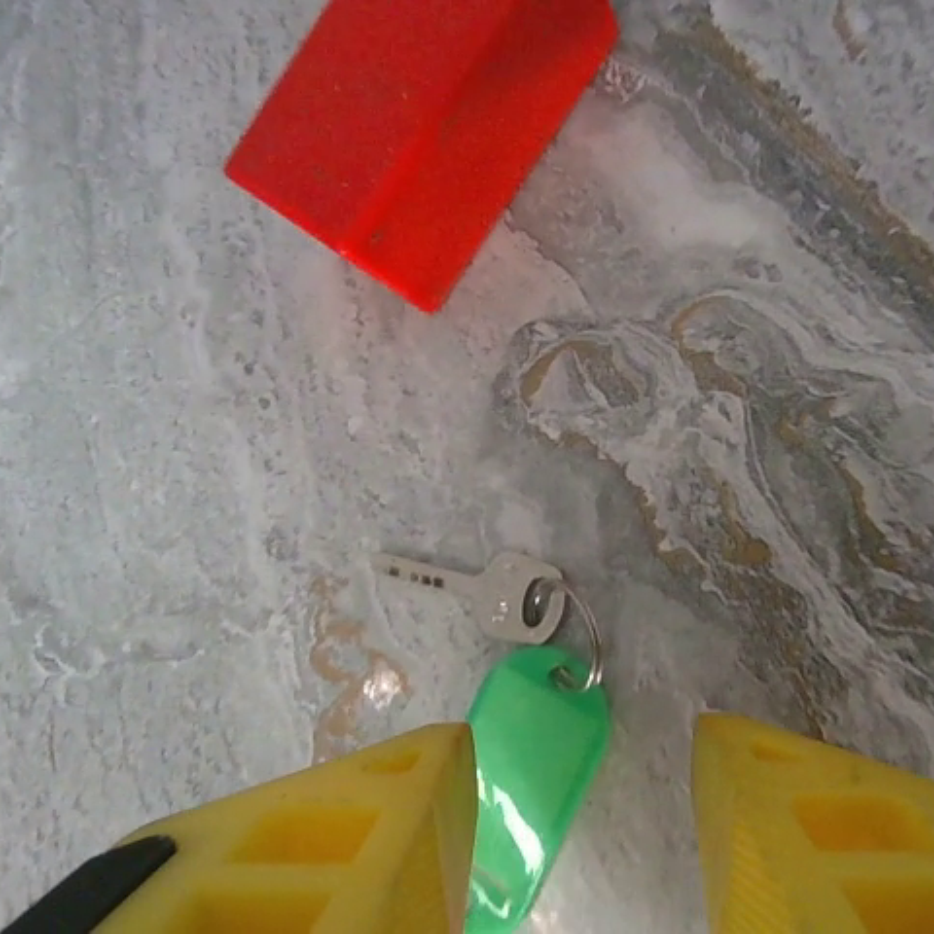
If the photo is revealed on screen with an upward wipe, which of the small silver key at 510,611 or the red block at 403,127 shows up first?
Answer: the small silver key
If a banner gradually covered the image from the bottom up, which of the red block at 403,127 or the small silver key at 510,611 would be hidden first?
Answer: the small silver key
